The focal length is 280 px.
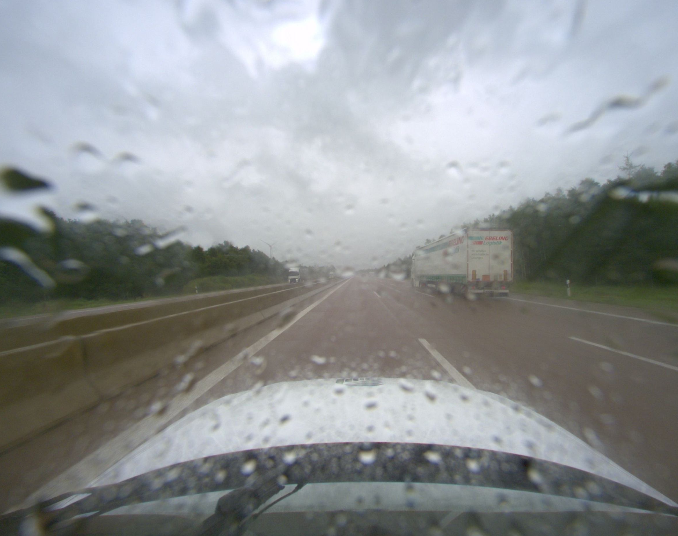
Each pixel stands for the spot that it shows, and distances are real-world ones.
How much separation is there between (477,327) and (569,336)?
6.63 feet

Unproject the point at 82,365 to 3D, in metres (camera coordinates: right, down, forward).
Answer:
(-3.03, 1.15, 3.52)

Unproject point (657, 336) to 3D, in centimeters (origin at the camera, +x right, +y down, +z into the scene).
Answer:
(729, 155, 598)

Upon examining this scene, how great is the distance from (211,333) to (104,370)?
2348 mm

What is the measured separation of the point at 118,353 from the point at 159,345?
76 cm

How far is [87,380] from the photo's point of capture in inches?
139

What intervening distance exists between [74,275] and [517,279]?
211 ft

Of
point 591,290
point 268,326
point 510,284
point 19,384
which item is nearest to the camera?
point 19,384

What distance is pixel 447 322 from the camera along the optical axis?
8.41 meters

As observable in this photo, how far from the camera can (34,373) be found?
302cm

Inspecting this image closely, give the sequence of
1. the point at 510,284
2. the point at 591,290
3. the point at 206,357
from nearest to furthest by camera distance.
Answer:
1. the point at 206,357
2. the point at 510,284
3. the point at 591,290

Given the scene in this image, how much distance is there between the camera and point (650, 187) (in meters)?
25.3

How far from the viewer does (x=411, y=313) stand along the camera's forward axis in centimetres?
1035

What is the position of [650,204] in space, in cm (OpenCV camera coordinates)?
(3003, -597, 2536)

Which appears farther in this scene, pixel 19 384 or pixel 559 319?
pixel 559 319

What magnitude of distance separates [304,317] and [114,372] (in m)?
6.53

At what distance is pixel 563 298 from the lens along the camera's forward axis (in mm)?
15504

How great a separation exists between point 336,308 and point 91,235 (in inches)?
2242

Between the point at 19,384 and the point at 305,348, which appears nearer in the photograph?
the point at 19,384

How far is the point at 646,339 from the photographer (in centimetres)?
580

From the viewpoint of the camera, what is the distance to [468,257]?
47.4 feet

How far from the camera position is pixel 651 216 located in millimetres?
25096

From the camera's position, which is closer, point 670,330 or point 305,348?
point 305,348
